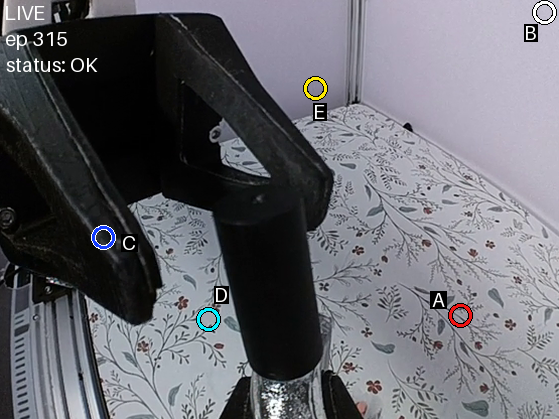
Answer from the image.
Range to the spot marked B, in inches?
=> 14.2 inches
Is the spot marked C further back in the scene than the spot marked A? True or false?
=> false
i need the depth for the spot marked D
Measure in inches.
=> 15.7 inches
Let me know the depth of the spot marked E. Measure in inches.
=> 32.5 inches
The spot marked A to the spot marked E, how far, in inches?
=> 25.4 inches
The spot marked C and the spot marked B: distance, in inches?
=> 24.6 inches
